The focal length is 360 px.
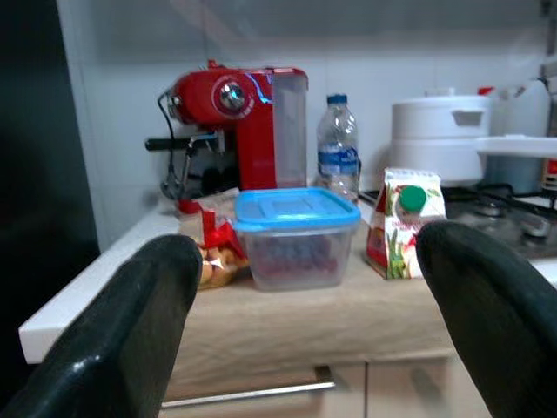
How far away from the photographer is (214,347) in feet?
1.080

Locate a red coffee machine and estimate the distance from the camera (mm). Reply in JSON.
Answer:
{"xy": [239, 126], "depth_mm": 641}

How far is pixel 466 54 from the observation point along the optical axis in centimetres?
89.6

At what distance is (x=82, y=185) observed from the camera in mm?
766

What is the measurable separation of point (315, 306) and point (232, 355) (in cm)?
8.9

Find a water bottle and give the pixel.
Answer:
[338,157]

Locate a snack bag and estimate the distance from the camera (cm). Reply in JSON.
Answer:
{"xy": [213, 252], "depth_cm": 37.6}

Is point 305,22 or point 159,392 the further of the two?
point 305,22

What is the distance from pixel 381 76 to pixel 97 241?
79.2 cm

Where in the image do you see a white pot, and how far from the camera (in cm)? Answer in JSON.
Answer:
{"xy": [439, 140], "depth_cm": 67.7}

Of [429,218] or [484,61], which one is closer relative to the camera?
[429,218]

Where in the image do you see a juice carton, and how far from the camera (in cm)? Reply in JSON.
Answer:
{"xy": [402, 222], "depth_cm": 38.0}

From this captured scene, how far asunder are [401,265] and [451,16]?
2.563 ft

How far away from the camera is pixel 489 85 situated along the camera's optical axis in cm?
92.8

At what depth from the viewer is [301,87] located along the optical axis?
656 mm

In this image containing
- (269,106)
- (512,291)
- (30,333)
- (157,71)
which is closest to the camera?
(512,291)

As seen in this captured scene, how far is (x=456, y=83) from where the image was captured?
0.912 meters

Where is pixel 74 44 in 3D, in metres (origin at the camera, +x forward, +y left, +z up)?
(0.771, 0.447, 0.360)

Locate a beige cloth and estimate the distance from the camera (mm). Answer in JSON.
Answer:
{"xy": [287, 318], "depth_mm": 336}

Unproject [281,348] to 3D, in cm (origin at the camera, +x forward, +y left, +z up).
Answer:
(33.7, -0.1, -13.1)

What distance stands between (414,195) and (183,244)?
33.0 cm

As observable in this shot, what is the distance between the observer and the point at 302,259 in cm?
35.0

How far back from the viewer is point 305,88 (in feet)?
2.190
